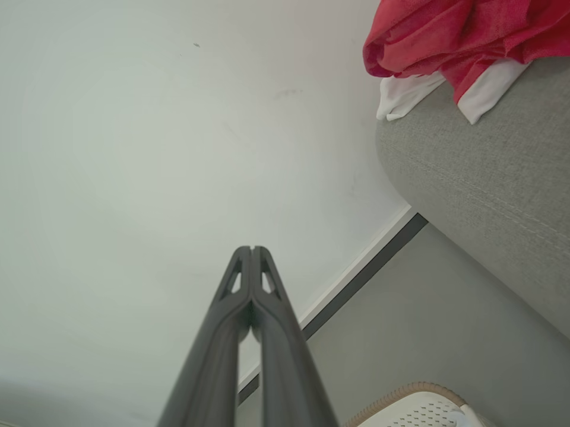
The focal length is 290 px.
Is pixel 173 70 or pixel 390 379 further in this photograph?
pixel 390 379

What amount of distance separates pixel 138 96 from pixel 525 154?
0.520m

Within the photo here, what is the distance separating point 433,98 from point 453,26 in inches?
3.66

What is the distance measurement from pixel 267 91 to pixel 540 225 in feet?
1.416

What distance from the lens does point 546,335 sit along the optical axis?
1.369 feet

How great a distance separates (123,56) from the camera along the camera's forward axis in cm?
45.3

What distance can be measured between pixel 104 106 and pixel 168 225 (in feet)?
0.801

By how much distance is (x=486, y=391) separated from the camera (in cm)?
43.4

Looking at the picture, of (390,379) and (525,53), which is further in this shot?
(390,379)

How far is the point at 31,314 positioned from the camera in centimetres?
61.5

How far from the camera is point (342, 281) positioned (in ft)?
2.339

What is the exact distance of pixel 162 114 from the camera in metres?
0.498

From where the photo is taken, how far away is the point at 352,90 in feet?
1.763

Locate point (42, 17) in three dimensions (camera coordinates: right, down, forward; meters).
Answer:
(-0.372, -0.305, 0.410)

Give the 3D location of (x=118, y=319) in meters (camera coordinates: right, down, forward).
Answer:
(-0.416, 0.263, 0.656)

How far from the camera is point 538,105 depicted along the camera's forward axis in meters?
0.213

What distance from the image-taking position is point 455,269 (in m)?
0.582

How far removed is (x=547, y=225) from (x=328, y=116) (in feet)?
1.348

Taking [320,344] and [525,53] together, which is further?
[320,344]

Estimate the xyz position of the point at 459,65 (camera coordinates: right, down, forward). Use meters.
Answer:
(0.141, -0.120, 0.254)

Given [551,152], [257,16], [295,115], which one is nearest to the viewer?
[551,152]

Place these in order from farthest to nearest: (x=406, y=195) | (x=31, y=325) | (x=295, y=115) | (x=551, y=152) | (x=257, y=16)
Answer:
(x=31, y=325)
(x=295, y=115)
(x=257, y=16)
(x=406, y=195)
(x=551, y=152)

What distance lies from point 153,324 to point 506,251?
2.354 feet
